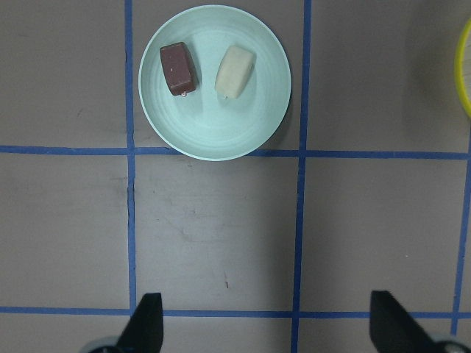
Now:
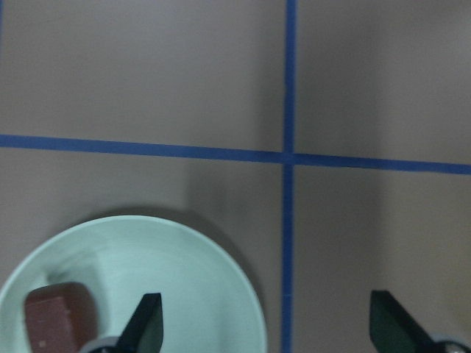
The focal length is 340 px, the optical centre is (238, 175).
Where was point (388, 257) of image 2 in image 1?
[373, 42]
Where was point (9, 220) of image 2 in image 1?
[143, 18]
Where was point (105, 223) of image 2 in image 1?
[198, 10]
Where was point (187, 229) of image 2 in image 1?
[244, 14]
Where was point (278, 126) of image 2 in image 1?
out of view
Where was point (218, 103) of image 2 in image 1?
out of view
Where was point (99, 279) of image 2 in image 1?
[195, 52]
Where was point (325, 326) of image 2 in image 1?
[330, 85]
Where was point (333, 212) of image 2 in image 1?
[336, 12]
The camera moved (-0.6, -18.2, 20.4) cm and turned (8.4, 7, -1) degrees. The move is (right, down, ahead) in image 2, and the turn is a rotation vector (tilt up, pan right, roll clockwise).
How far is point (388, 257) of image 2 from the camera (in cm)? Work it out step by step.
Same point in image 1: (373, 42)
Lens distortion: small
With the camera's turn undone = (373, 42) rotated by (-8.4, -7, 1) degrees = (324, 102)
Disparity in y = 102 - 257 = -155 px
Pixels from centre = 102 - 175 = -73 px
Depth = (focal length * move down - pixels from centre * move ahead) / disparity = (340 * (-18.2) - (-73) * 20.4) / (-155) = (-6188 - (-1489.2)) / (-155) = -4698.8 / (-155) = 30.3 cm
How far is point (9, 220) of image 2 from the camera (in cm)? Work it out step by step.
Same point in image 1: (143, 18)
Lens distortion: small
With the camera's turn undone = (143, 18) rotated by (-8.4, -7, 1) degrees = (105, 68)
Disparity in y = 68 - 220 = -152 px
Pixels from centre = 68 - 175 = -107 px
Depth = (focal length * move down - pixels from centre * move ahead) / disparity = (340 * (-18.2) - (-107) * 20.4) / (-152) = (-6188 - (-2182.8)) / (-152) = -4005.2 / (-152) = 26.3 cm
